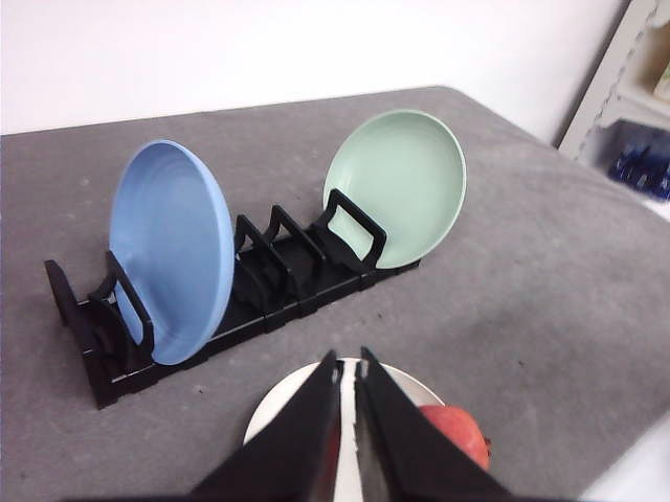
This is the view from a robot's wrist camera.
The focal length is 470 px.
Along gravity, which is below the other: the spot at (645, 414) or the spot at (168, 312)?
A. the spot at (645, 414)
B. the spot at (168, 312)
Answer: A
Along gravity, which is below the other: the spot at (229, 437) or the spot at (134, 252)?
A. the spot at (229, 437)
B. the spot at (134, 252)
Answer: A
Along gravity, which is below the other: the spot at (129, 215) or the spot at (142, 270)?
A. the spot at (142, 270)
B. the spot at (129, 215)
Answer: A
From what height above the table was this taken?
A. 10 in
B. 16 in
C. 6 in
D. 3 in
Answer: B
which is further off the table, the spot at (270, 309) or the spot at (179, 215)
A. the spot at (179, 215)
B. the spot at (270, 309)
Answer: A
